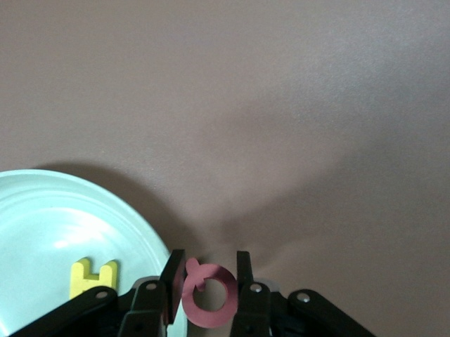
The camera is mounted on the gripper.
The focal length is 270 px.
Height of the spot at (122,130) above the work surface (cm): 0.0
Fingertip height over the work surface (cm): 3.6
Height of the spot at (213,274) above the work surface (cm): 5.1
